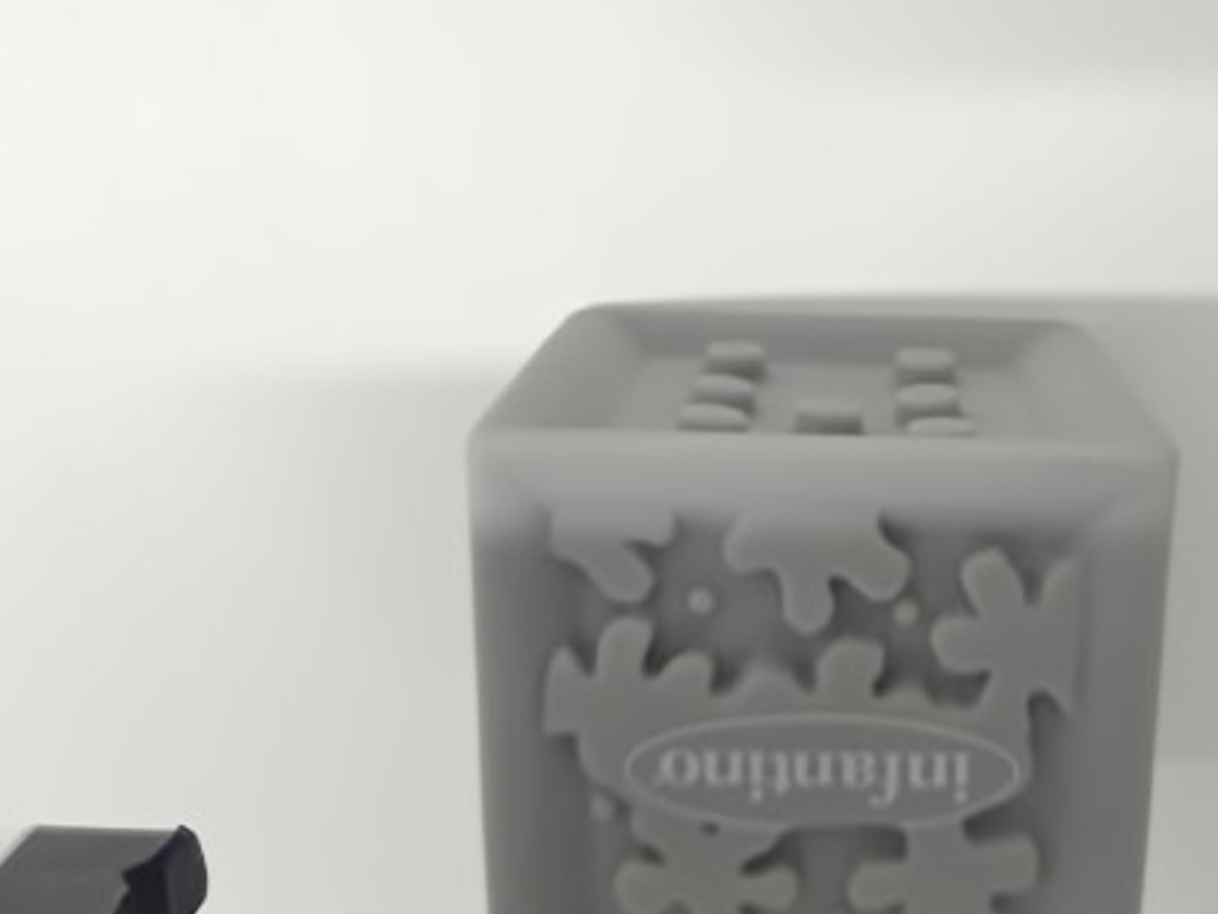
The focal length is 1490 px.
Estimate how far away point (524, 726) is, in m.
0.12
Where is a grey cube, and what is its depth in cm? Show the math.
Position in the image: (823, 569)
Endpoints: (479, 659), (1153, 680)
Size in pixels = √((1153 − 479)² + (680 − 659)²) = 674 px
Actual size ≈ 5.4 cm
Depth = focal length × actual size / size in pixels = 1490 × 5.4 / 674 = 11.9 cm
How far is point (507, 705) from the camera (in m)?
0.12
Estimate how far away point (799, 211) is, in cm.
16.0
